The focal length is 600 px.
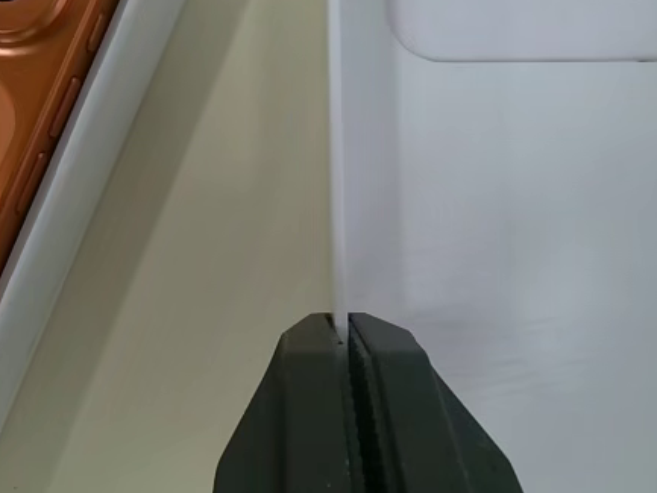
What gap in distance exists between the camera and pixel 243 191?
12.5 cm

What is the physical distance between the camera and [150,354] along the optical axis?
0.395ft

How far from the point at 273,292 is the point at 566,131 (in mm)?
65

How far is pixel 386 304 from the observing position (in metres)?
0.113

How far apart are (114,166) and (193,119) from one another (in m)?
0.019

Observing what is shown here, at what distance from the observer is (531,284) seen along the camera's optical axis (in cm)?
11.5

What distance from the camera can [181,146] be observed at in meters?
0.125

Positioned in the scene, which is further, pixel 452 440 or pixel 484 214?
pixel 484 214

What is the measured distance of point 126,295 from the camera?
0.120 meters

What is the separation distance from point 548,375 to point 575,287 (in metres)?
0.017

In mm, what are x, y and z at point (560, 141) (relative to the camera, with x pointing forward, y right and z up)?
(120, 44, 20)

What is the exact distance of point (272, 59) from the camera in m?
0.129

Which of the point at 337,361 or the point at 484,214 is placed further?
the point at 484,214

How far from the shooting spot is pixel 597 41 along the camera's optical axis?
123mm

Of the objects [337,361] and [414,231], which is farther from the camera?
[414,231]

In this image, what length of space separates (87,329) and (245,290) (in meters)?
0.034

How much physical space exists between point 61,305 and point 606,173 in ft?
0.367

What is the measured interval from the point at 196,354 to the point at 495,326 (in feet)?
0.195

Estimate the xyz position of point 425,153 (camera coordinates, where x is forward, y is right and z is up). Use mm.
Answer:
(117, 18, 17)

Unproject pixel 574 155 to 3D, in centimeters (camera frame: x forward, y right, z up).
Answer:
(12.0, 4.7, 1.7)

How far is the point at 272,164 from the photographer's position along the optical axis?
4.98 inches
